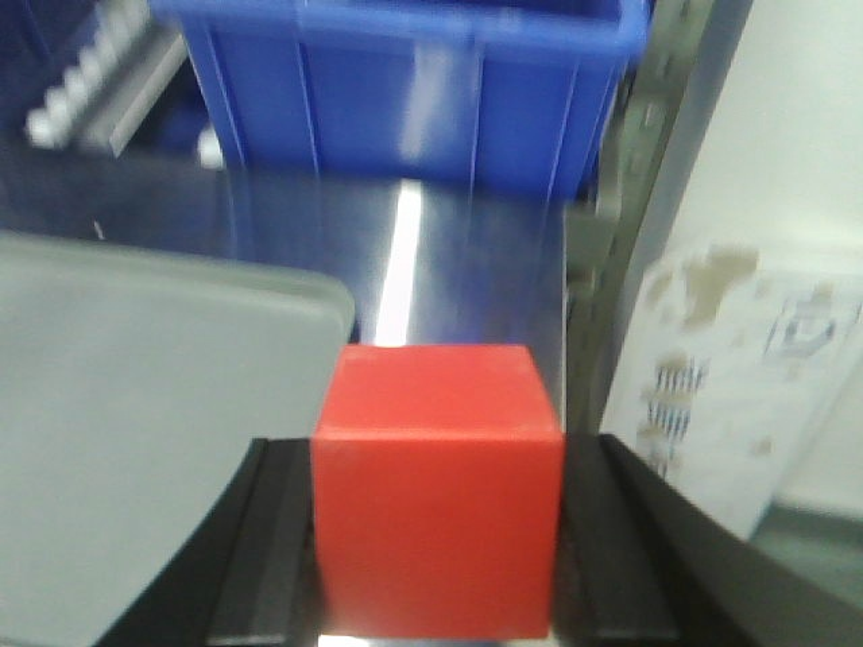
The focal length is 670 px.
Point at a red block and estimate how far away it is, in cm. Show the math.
Location: (436, 526)
Endpoints: (314, 492), (560, 492)
Size in pixels = 560 − 314 = 246 px
Real size ≈ 3.1 cm
Distance = focal length × real size ÷ size in pixels = 670 × 3.1 ÷ 246 = 8.4 cm
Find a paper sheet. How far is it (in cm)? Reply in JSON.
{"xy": [734, 363], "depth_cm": 89.5}
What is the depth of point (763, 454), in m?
1.009
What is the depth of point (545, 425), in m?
0.088
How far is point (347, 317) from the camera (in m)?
0.422
